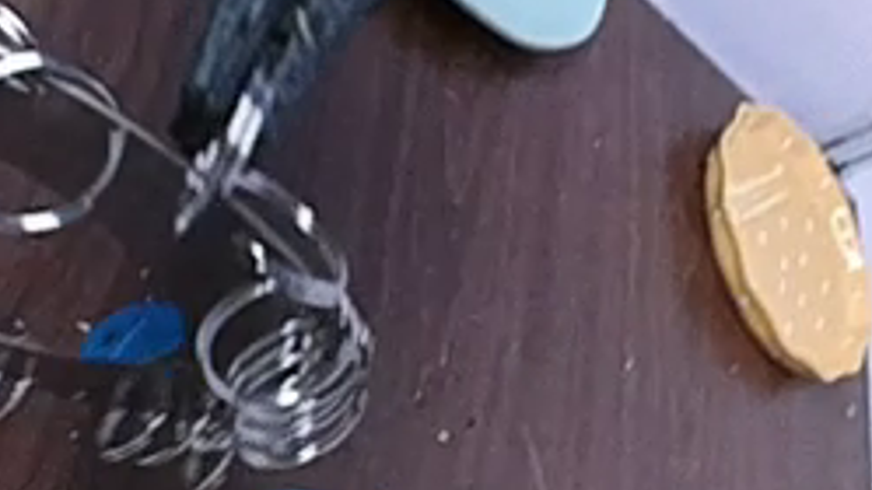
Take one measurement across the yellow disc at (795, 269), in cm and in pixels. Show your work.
Physical size ~ 19.1 cm
Edges: (743, 110), (832, 379)
Size in pixels = sqrt((832 - 743)**2 + (379 - 110)**2) = 283 px
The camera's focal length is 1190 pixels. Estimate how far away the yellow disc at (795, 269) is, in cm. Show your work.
Depth = focal length * physical size / size in pixels = 1190 * 19.1 / 283 = 80.3 cm
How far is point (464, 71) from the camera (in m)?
0.605
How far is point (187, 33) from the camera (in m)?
0.483
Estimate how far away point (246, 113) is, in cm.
13.4
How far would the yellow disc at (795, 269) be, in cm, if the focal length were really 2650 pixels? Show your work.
Depth = focal length * physical size / size in pixels = 2650 * 19.1 / 283 = 178.9 cm
